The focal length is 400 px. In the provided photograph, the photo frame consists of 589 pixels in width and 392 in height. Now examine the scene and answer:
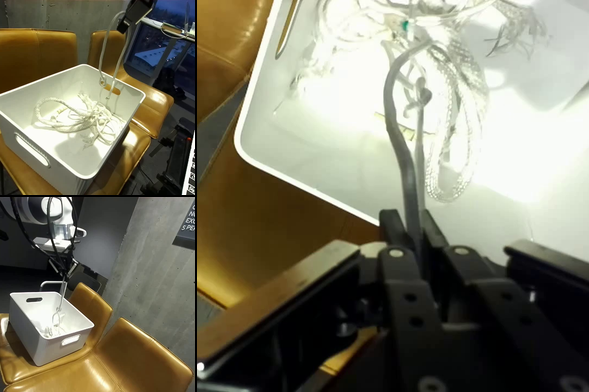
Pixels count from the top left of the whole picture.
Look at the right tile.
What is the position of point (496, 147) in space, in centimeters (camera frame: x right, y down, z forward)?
(12.8, -6.1, 52.5)

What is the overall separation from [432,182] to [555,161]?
5.94 inches

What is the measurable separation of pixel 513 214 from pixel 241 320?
0.483 metres

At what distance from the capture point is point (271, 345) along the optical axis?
0.285 feet

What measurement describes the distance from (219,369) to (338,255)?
0.169 ft

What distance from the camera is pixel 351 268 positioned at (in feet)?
0.383

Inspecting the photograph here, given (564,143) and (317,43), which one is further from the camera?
(564,143)

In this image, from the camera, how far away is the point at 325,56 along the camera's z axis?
466 millimetres

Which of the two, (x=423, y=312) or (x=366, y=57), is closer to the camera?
(x=423, y=312)

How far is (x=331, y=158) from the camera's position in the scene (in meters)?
0.445

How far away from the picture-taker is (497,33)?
0.446m

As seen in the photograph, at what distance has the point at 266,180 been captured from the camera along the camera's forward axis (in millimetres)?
449

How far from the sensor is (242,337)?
0.281ft

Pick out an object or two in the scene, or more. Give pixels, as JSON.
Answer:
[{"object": "thin white cord", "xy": [405, 163]}]

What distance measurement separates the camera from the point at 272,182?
45.2 centimetres

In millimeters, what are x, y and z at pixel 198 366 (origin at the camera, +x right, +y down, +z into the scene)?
(-39, 34, 76)

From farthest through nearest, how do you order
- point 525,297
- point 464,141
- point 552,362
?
point 464,141 → point 525,297 → point 552,362

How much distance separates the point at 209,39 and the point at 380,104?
0.229 m
